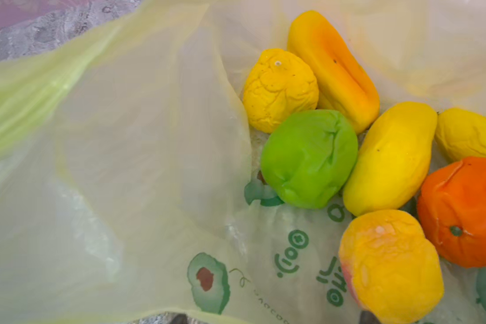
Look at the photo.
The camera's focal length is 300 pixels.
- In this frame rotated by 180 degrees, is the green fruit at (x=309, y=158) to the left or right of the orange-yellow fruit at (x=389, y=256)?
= right
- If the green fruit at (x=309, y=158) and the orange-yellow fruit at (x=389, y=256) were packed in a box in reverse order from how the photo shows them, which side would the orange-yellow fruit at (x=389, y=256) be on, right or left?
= left
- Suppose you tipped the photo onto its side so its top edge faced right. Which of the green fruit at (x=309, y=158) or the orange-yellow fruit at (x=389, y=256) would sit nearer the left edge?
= the orange-yellow fruit
